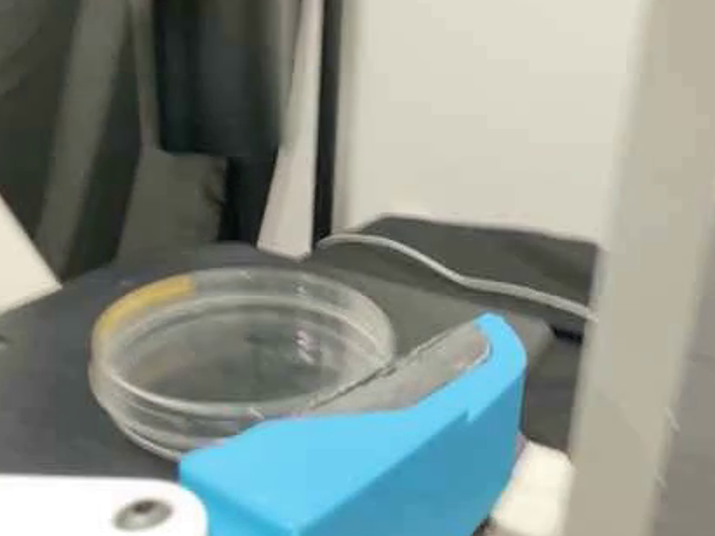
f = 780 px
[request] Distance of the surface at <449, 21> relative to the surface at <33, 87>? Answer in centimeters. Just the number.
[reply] 48.8
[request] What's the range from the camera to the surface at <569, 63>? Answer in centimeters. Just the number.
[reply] 91.0
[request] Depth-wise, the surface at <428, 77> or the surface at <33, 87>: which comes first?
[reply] surface at <33, 87>
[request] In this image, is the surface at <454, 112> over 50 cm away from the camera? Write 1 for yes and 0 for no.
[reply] 1
